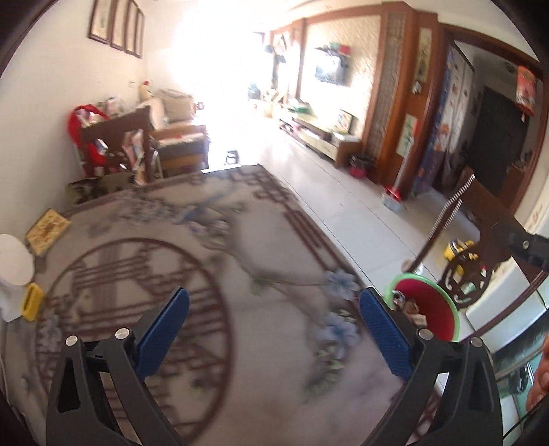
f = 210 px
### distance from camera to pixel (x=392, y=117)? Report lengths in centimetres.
That's 177.2 centimetres.

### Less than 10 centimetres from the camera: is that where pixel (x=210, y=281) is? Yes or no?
No.

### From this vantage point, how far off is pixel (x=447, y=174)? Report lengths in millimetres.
It's roughly 2221 millimetres from the lens.

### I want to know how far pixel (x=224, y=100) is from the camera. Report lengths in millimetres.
Somewhere near 4289 millimetres.

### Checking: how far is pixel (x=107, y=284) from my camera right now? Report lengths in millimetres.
Looks like 292 millimetres.

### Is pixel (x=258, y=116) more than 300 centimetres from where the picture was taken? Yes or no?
Yes.

